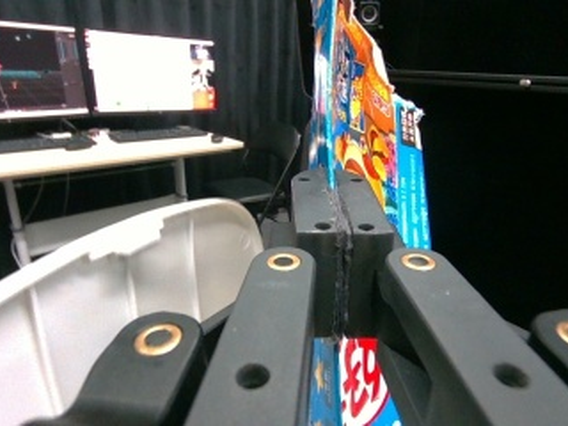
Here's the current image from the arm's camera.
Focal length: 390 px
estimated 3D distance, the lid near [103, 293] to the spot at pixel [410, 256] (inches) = 4.0
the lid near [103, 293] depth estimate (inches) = 5.2
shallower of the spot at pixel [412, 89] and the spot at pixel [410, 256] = spot at pixel [410, 256]
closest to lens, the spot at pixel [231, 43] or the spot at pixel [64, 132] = spot at pixel [64, 132]
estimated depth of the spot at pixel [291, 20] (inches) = 101.1
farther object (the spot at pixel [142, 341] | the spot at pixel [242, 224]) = spot at pixel [242, 224]
